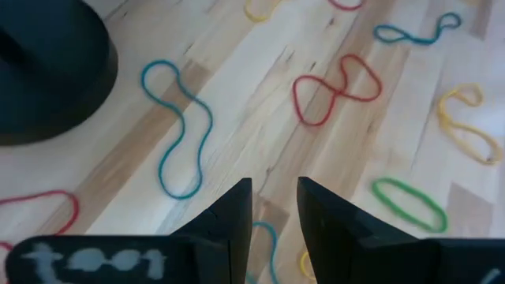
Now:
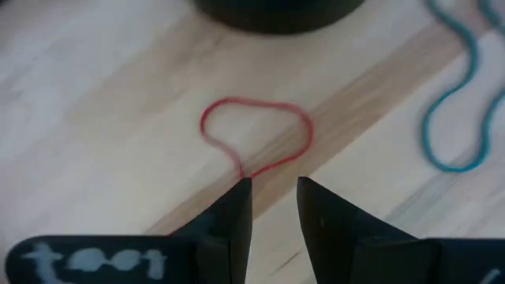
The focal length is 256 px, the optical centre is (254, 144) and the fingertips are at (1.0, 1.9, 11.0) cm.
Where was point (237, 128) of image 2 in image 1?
[11, 222]
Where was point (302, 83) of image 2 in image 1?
[64, 171]
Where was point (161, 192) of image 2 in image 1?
out of view
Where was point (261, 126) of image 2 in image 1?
[32, 214]
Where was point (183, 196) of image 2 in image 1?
out of view
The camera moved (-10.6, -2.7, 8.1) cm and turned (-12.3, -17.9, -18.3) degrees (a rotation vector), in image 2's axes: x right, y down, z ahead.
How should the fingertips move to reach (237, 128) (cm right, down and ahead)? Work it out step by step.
In image 1: (11, 222)
Lens distortion: small
Corrected for the turn = (11, 222) rotated by (12.3, 17.9, 18.3) degrees = (131, 104)
Shift in x = 131 - 237 = -106 px
Pixels from centre = 131 - 254 = -123 px
Depth = (focal length × move right - pixels from centre × move ahead) / shift = (256 × (-10.6) - (-123) × 8.1) / (-106) = (-2713.6 - (-996.3)) / (-106) = -1717.3 / (-106) = 16.2 cm
Right of the camera = (x - centre x) × depth / focal length = (237 - 254) × 16.2 / 256 = -1.1 cm
Down from the camera = (y - centre y) × depth / focal length = (128 - 144) × 16.2 / 256 = -1.0 cm
From the fingertips = (right, down, depth) - fingertips = (-1.1, -1.0, 16.2) - (1.0, 1.9, 11.0) = (-2.1, -2.9, 5.2) cm
Between the fingers? no
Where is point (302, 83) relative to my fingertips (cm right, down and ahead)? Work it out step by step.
In image 1: (64, 171)
Lens distortion: small
Corrected for the turn = (64, 171) rotated by (12.3, 17.9, 18.3) degrees = (173, 75)
Shift in x = 173 - 302 = -129 px
Pixels from centre = 173 - 254 = -81 px
Depth = (focal length × move right - pixels from centre × move ahead) / shift = (256 × (-10.6) - (-81) × 8.1) / (-129) = (-2713.6 - (-656.1)) / (-129) = -2057.5 / (-129) = 15.9 cm
Right of the camera = (x - centre x) × depth / focal length = (302 - 254) × 15.9 / 256 = 3.0 cm
Down from the camera = (y - centre y) × depth / focal length = (83 - 144) × 15.9 / 256 = -3.8 cm
From the fingertips = (right, down, depth) - fingertips = (3.0, -3.8, 15.9) - (1.0, 1.9, 11.0) = (2.0, -5.7, 4.9) cm
Between the fingers? no
